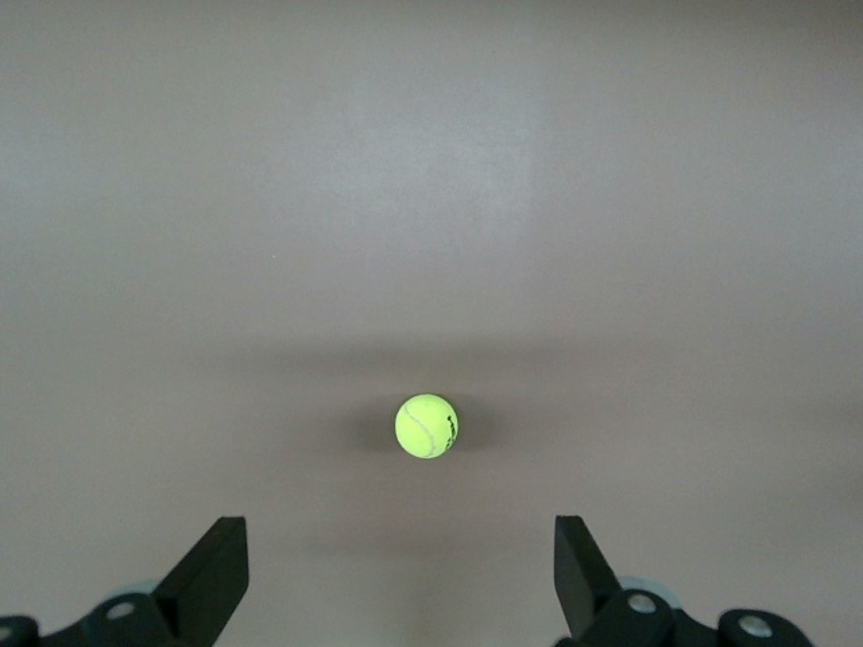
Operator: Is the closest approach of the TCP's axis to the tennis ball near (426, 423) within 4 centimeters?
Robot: No.
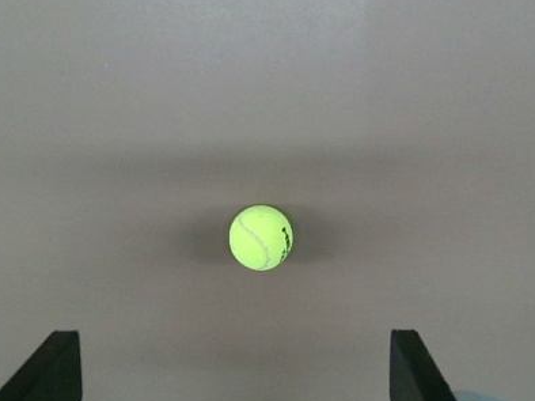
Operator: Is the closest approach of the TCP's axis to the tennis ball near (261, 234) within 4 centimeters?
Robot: No.
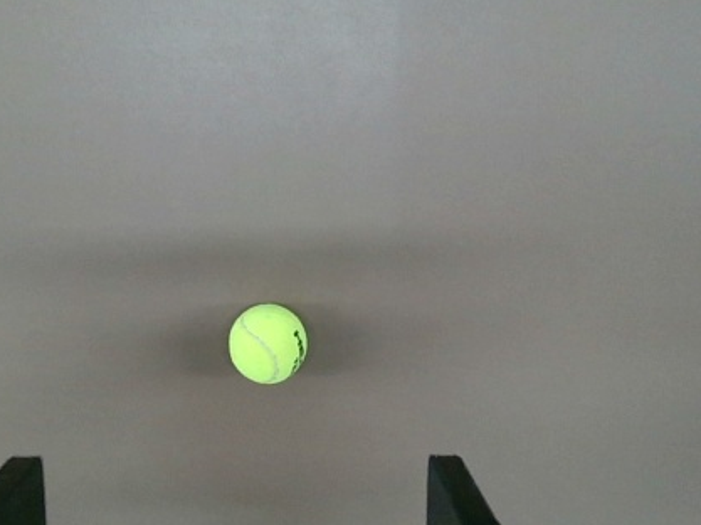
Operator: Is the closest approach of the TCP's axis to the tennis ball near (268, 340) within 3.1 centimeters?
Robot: No.
